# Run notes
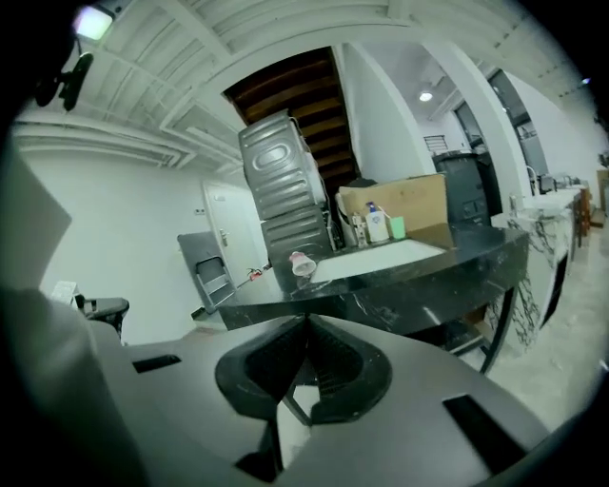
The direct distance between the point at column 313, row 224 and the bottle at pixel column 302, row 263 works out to 2.0 ft.
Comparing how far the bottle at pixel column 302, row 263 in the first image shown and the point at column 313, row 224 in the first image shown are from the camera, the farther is the point at column 313, row 224 in the first image shown.
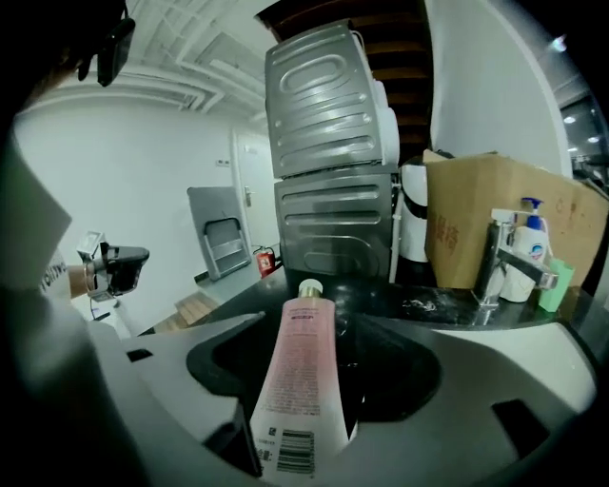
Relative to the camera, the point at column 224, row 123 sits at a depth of 5.2 ft.
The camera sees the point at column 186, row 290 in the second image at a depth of 4.6 ft.
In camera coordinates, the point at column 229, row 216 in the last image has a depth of 5.6 ft.
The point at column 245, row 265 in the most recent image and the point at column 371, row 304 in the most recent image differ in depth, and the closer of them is the point at column 371, row 304 in the most recent image.
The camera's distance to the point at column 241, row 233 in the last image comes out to 6.1 ft.
